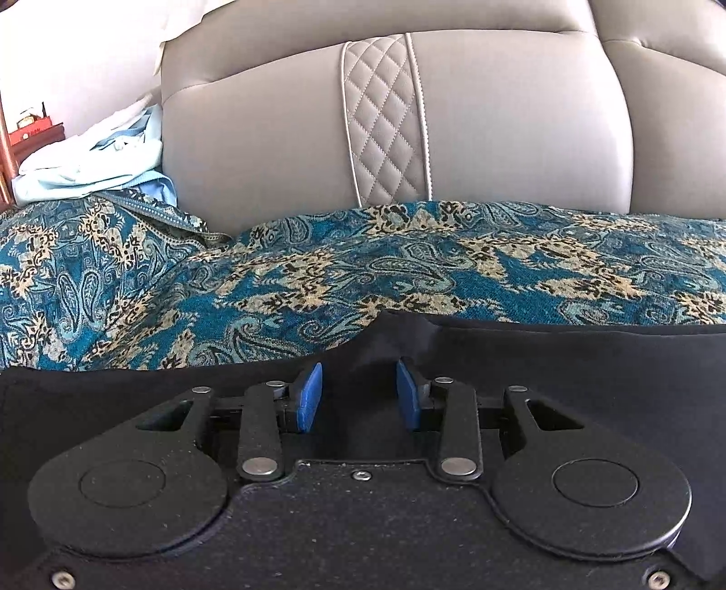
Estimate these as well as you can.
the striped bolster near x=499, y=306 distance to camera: no striped bolster in view
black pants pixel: x=544, y=359
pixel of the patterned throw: x=317, y=272
